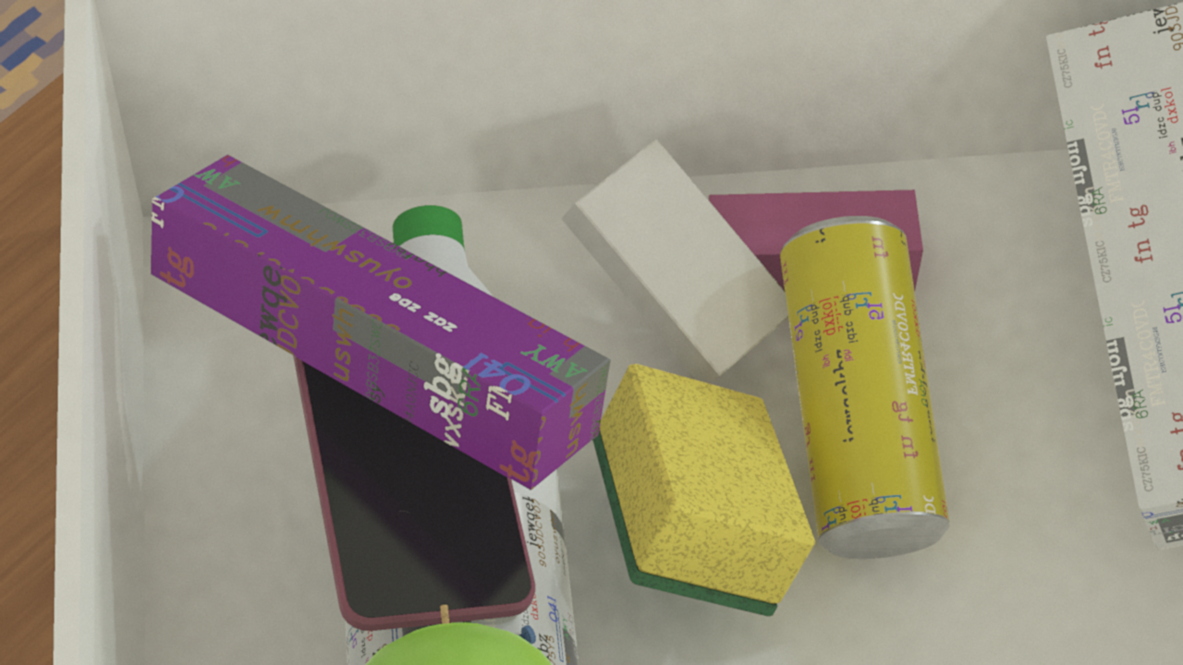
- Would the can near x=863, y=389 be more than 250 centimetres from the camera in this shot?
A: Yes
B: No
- B
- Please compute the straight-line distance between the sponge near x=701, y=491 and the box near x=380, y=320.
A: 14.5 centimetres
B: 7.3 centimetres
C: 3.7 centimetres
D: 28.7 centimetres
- A
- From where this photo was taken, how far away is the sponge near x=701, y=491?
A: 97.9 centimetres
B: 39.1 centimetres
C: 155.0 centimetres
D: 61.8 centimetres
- A
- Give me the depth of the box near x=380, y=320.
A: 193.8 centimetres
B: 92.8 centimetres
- B
